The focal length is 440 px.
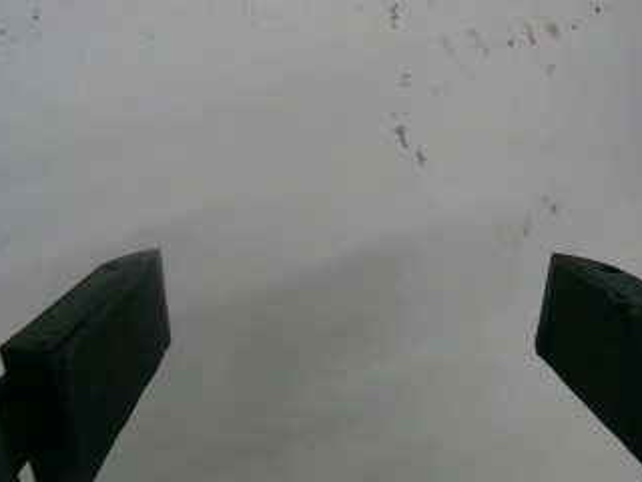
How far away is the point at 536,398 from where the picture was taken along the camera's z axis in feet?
0.495

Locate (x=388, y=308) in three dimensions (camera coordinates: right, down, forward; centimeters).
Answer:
(2.2, 2.2, 14.5)

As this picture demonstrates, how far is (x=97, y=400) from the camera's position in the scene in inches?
2.63

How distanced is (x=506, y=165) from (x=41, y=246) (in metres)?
0.157

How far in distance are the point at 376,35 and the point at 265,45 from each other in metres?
0.040

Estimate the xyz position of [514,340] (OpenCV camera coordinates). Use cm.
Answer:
(6.7, 3.4, 15.2)

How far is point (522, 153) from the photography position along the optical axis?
160mm

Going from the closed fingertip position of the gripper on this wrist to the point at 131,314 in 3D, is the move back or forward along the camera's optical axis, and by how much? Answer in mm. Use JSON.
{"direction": "back", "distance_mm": 34}

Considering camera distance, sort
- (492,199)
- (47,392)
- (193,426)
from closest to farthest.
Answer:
(47,392), (193,426), (492,199)

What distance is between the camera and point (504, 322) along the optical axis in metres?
0.152

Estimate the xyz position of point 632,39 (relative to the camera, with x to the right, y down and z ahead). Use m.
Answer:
(0.123, -0.080, 0.175)

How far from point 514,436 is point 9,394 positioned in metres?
0.147

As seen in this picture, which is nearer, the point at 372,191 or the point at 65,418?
the point at 65,418

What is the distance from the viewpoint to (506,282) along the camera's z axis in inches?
6.05

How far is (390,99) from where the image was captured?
15.4 centimetres

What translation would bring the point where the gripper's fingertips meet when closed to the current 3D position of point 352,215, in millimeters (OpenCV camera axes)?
(4, -16, 33)

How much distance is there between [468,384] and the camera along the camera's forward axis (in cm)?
14.7

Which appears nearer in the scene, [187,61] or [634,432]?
[634,432]

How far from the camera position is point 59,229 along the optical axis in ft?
0.426

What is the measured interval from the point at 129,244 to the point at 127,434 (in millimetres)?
57

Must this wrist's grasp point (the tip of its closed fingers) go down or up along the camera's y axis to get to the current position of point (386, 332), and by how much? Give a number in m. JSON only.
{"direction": "down", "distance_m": 0.022}

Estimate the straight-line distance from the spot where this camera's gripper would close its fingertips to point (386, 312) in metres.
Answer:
0.038

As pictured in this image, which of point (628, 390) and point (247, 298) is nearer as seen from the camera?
point (628, 390)

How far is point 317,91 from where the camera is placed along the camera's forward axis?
0.149 metres

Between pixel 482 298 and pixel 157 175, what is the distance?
0.116 m

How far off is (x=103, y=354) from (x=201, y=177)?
3.16 inches

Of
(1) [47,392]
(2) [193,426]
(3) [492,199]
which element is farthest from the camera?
(3) [492,199]
